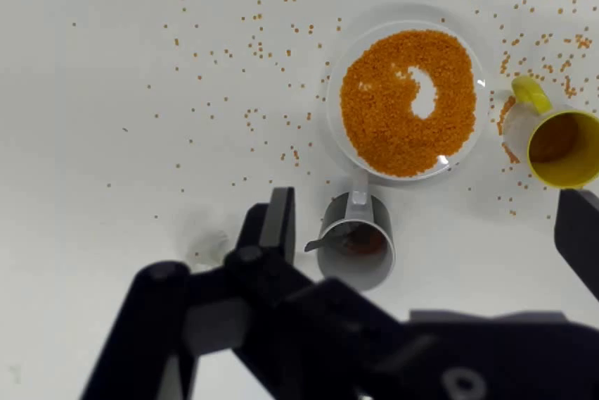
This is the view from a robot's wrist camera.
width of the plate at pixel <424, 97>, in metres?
0.19 metres, roughly.
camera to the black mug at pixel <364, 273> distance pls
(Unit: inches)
Approximately 22 inches.
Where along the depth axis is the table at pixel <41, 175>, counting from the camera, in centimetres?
63 centimetres.
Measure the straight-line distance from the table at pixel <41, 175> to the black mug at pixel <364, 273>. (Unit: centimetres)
About 44 centimetres, straight-line.
